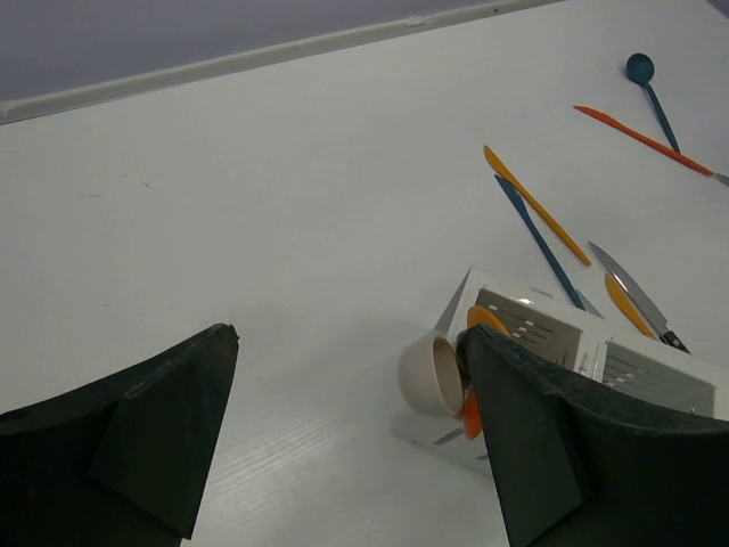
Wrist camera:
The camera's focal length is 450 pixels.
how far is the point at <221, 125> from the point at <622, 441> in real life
approx 542 mm

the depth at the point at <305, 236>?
Maybe 462 mm.

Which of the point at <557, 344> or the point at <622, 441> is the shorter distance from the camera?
Pretty sure it's the point at <622, 441>.

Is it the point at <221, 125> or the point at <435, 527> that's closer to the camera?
It's the point at <435, 527>.

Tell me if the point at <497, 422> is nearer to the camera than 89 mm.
no

